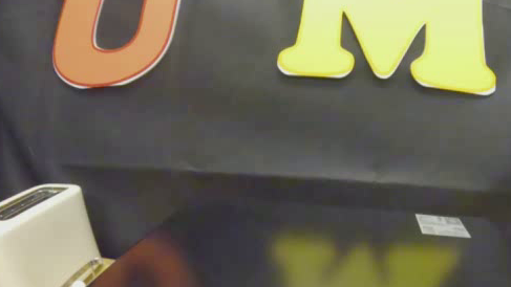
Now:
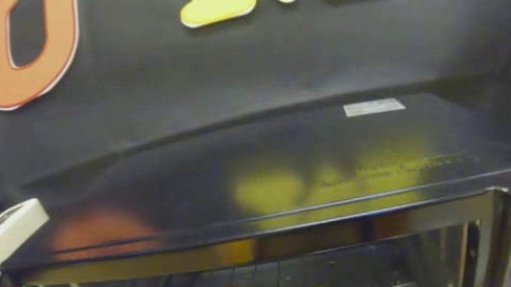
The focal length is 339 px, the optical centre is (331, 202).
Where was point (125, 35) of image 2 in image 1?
[217, 57]
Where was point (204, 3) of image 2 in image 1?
[303, 52]
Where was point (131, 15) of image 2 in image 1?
[230, 37]
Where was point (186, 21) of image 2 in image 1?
[281, 65]
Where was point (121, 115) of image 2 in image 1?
[187, 137]
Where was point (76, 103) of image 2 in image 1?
[145, 107]
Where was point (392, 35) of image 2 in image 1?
[465, 136]
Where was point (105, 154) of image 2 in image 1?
[159, 168]
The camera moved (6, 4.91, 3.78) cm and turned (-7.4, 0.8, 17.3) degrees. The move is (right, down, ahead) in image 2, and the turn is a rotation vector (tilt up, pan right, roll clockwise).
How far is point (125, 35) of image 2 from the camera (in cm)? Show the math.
Match in image 1: (217, 57)
Lens distortion: too large to triangulate
Depth by eye ≈ 38.6 cm
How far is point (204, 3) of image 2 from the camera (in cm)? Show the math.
Match in image 1: (303, 52)
Lens distortion: too large to triangulate
Depth by eye ≈ 39.4 cm
